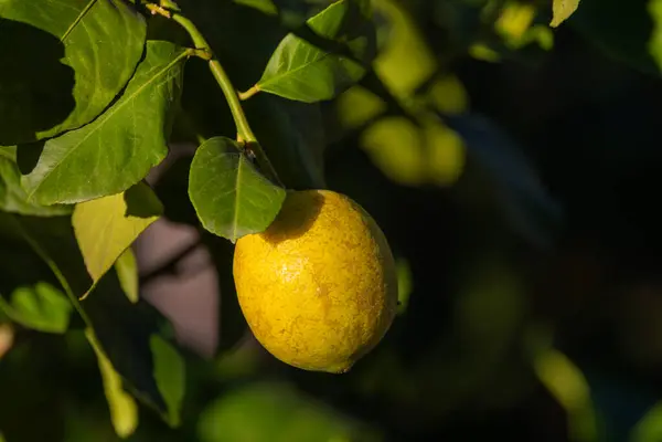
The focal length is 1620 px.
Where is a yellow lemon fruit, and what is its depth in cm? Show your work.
Location: (317, 283)
Endpoints: (310, 190), (323, 369)
Apparent size = sqrt((323 - 310)^2 + (369 - 190)^2) = 179 px
Physical size: about 7.0 cm
Distance from the camera = focal length * physical size / apparent size = 1620 * 7.0 / 179 = 63.4 cm
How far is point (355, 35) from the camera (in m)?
0.72
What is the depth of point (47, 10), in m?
0.64
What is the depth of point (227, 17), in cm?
73.4
